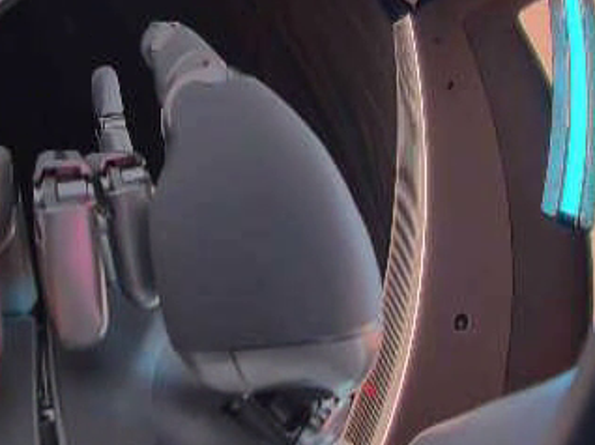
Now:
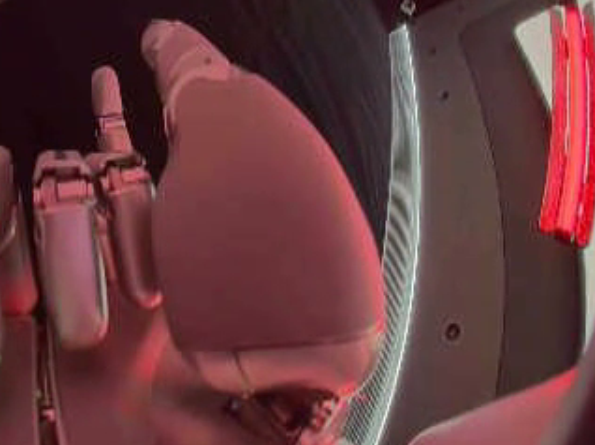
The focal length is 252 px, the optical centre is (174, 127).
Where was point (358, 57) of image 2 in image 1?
[361, 48]
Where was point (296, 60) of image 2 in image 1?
[298, 54]
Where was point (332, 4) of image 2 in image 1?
out of view
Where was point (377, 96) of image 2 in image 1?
[381, 87]
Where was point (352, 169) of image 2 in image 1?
[357, 160]
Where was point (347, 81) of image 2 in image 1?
[350, 73]
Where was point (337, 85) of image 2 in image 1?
[340, 76]
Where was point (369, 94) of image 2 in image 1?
[373, 85]
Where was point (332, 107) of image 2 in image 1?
[335, 99]
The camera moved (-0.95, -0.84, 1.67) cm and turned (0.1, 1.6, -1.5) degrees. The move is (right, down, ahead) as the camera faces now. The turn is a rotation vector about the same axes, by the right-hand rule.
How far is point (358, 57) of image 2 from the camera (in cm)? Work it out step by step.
In image 1: (361, 48)
Lens distortion: too large to triangulate
Estimated depth ~ 133.5 cm
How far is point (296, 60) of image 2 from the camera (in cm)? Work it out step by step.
In image 1: (298, 54)
Lens distortion: too large to triangulate
Estimated depth ~ 96.3 cm
